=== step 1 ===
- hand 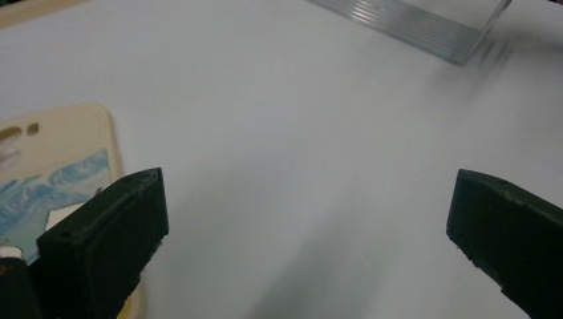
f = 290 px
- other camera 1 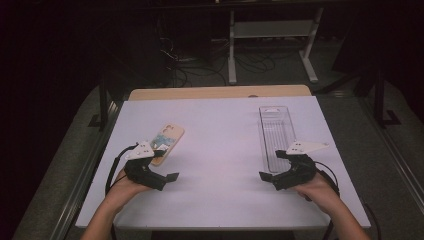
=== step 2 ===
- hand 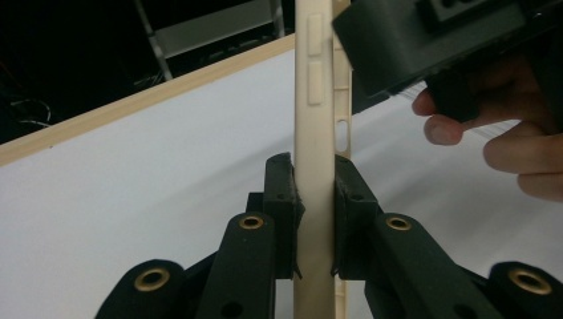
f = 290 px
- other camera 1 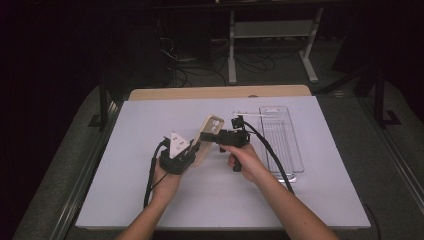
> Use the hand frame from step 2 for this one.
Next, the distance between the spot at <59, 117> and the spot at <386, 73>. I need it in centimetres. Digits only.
149.5
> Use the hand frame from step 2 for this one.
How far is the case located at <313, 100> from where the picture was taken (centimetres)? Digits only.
8.4
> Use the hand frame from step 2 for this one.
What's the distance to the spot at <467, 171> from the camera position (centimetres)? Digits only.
23.3
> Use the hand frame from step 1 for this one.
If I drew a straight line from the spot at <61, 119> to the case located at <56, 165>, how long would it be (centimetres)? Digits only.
4.0
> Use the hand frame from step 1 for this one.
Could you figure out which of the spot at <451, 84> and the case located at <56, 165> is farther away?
spot at <451, 84>
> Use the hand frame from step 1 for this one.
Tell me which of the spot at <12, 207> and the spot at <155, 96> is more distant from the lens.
spot at <155, 96>
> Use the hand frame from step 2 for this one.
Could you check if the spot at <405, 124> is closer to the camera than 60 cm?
Yes.
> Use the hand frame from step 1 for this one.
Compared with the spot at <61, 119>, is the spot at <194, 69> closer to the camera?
No.
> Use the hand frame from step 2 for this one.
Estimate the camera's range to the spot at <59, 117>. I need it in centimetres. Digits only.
120.2
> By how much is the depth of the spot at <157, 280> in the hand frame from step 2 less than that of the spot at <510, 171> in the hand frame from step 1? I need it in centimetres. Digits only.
16.5
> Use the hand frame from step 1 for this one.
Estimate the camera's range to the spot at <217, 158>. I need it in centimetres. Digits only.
21.1
